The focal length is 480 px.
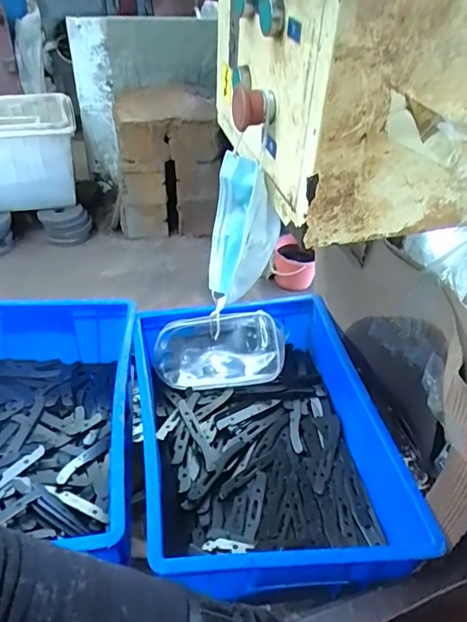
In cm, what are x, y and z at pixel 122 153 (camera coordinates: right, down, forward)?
(-44.1, -62.5, 191.6)

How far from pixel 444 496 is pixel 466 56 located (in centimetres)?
40.9

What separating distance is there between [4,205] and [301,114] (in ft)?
6.35

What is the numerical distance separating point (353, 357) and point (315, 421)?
11.8cm

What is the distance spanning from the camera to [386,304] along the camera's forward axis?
0.60 meters

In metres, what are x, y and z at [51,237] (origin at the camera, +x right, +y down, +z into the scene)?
(-0.822, -0.332, 2.181)

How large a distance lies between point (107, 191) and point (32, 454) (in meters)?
1.93

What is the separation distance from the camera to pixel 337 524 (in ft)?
1.96

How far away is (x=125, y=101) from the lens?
6.426ft

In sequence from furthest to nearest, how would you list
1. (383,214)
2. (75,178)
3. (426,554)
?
(75,178)
(426,554)
(383,214)

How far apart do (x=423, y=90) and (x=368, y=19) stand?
0.237ft

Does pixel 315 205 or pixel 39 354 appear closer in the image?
pixel 315 205

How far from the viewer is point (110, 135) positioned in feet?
7.18

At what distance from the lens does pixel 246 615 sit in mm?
295

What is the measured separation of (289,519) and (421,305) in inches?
11.96

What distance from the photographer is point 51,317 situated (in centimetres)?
75.5

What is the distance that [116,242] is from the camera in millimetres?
2119

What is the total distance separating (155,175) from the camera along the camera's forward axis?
2013 mm

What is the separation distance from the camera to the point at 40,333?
77.4 cm

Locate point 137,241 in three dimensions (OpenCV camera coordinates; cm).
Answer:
(-43.1, -31.0, 216.9)

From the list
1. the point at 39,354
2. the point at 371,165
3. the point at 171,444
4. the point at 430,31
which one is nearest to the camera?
the point at 430,31

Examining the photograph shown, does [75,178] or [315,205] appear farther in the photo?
[75,178]
